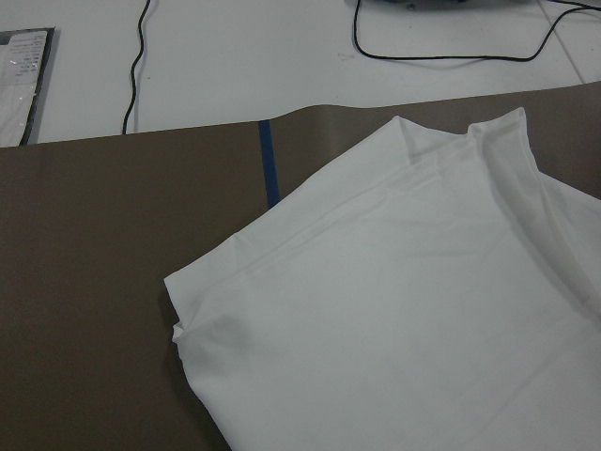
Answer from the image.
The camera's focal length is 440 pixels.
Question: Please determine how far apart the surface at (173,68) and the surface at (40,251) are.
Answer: 31.2 cm

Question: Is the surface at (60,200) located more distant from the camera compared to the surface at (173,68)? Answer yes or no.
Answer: no

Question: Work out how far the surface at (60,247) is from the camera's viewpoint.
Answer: 33.8 cm

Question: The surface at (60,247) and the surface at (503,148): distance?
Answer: 37.3 cm

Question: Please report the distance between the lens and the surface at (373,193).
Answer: 35.8 cm

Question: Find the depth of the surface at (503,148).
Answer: 37.7 cm

